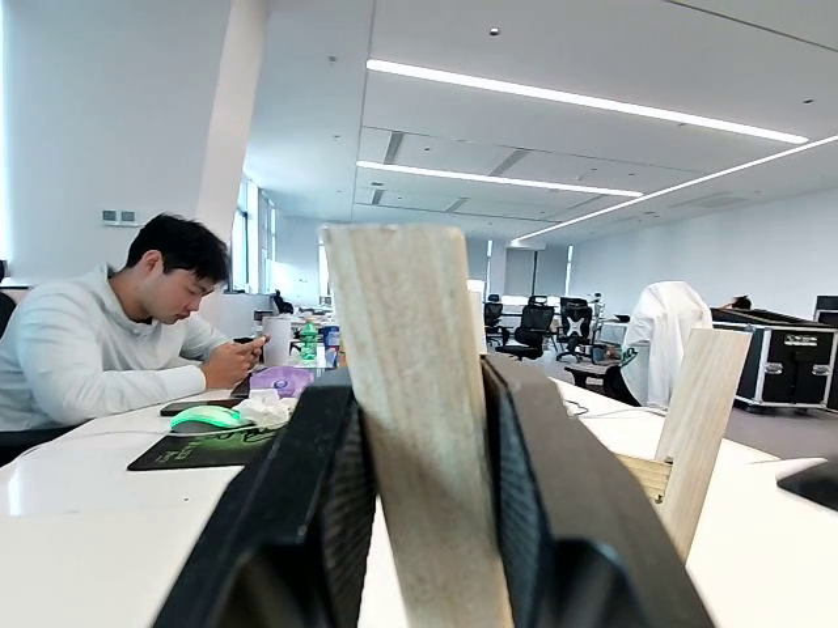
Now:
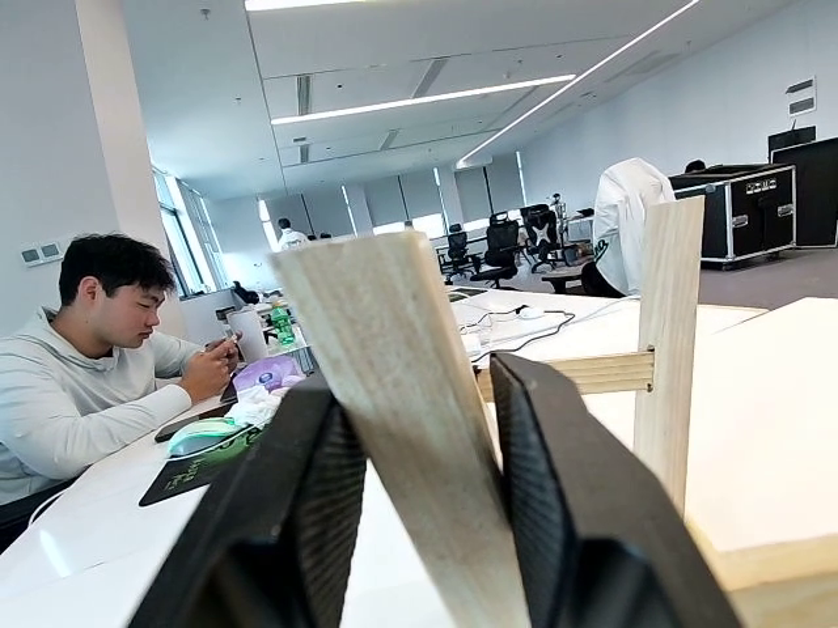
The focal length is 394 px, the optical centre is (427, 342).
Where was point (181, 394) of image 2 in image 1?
[197, 377]
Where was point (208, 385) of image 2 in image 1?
[226, 375]
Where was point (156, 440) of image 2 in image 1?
[161, 413]
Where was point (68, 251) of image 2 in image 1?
[149, 223]
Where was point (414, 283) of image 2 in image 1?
moved
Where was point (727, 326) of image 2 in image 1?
[728, 466]
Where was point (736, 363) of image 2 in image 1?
[727, 504]
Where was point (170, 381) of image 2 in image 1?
[192, 362]
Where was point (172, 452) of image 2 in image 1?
[172, 428]
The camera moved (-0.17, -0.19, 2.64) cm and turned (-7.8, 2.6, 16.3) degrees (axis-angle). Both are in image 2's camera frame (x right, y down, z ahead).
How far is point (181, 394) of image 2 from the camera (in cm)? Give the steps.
Same point in image 1: (197, 377)
Lens distortion: small
With the camera's turn undone = (197, 377) rotated by (7.8, -2.6, -16.3) degrees = (188, 391)
Shift in x = 188 - 181 = 7 px, too small to triangulate
Depth: about 75.5 cm
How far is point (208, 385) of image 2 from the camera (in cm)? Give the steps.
Same point in image 1: (226, 375)
Lens distortion: small
With the camera's turn undone = (226, 375) rotated by (7.8, -2.6, -16.3) degrees = (216, 380)
Shift in x = 216 - 208 = 8 px, too small to triangulate
Depth: about 81.3 cm
